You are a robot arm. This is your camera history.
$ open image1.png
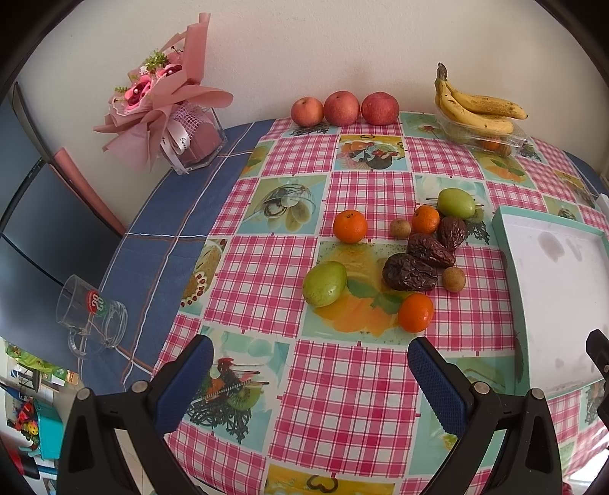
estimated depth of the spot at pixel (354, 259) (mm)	257
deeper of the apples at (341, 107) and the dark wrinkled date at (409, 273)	apples
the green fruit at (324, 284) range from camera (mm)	215
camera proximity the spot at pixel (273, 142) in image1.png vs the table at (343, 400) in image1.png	table at (343, 400) in image1.png
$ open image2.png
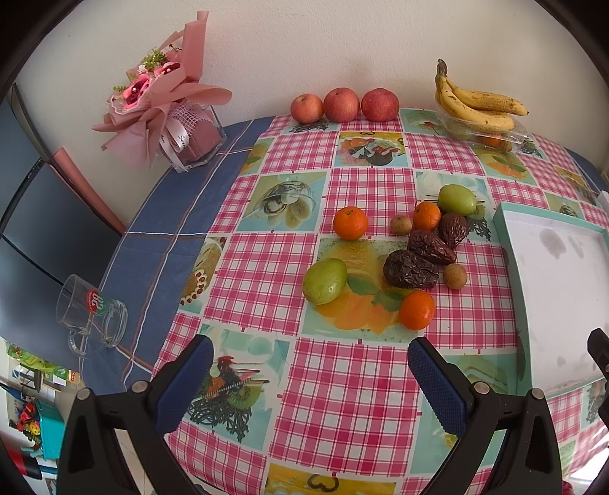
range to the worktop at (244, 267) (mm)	281
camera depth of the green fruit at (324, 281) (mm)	213
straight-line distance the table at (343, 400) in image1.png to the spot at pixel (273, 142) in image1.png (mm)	455
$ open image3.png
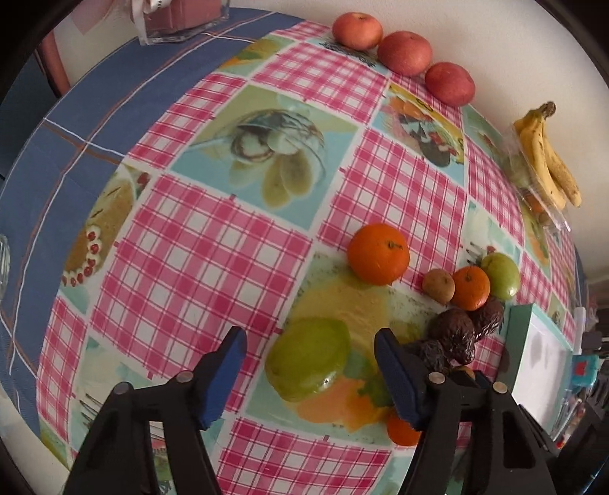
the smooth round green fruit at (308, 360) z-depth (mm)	106
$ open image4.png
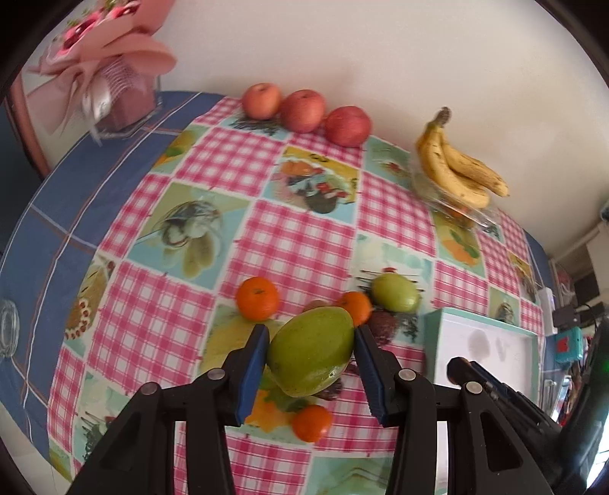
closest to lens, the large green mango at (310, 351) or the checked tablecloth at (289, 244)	large green mango
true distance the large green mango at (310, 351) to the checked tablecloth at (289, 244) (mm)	166
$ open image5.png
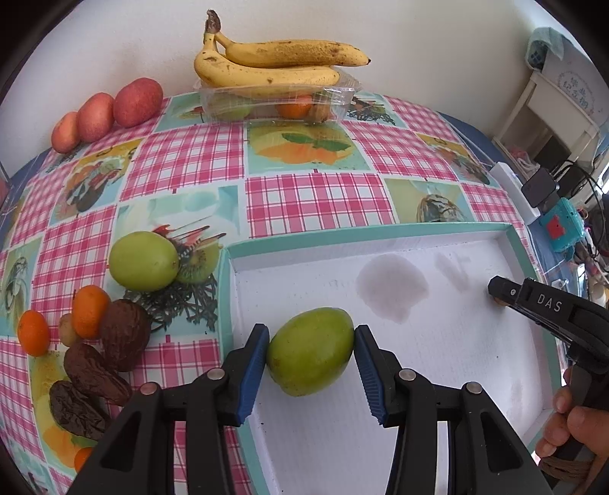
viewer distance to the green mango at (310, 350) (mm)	98
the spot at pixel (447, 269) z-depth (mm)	177
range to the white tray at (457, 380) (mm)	134
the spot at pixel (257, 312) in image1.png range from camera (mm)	249
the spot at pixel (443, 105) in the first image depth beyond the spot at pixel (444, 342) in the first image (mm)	87
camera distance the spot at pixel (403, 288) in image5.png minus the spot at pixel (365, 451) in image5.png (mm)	53
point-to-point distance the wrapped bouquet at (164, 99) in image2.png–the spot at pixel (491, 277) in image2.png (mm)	526
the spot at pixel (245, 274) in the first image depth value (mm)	278
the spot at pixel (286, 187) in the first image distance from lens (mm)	342
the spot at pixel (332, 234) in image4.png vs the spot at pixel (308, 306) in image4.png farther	spot at pixel (332, 234) in image4.png
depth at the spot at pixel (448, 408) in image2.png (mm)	62
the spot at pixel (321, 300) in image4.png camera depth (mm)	215
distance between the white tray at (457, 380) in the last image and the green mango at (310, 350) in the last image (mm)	126
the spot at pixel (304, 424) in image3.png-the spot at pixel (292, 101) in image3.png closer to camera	spot at pixel (304, 424) in image3.png
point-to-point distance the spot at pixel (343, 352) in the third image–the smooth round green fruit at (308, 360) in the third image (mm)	21
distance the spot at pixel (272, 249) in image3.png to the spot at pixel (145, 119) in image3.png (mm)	175
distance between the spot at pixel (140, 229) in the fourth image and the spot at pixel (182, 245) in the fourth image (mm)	65
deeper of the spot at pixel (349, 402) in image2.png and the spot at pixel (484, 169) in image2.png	spot at pixel (484, 169) in image2.png
